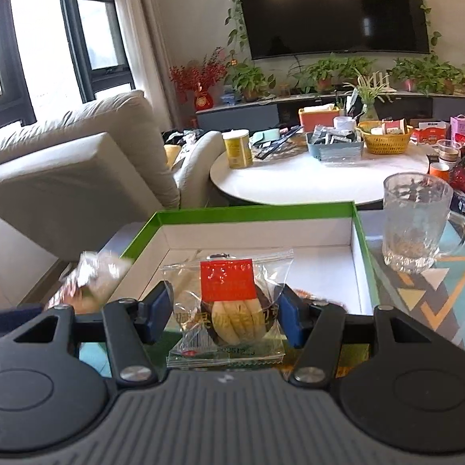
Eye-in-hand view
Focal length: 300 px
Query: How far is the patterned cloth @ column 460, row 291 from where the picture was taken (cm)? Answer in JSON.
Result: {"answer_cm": 24.9}
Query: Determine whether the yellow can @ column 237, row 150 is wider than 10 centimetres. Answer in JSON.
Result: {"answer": false}
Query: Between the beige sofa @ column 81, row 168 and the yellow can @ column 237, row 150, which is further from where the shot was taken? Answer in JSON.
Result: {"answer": "yellow can"}
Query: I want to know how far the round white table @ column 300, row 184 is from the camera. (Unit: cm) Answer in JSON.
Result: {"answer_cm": 77.8}
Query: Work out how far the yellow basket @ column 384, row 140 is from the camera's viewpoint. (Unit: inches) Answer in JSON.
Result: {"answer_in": 32.5}
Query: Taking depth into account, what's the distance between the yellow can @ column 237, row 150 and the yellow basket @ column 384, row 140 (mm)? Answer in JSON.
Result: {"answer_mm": 484}
